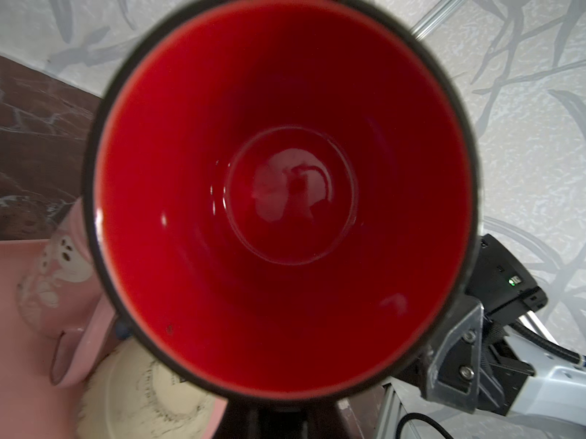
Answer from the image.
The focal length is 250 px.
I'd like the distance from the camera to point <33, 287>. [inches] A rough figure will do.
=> 8 in
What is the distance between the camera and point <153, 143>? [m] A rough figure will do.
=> 0.06 m
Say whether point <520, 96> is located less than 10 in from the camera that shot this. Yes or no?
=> no
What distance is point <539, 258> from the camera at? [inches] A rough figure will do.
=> 22 in
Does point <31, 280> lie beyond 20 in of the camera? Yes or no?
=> no
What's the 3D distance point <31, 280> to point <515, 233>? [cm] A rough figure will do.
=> 84 cm
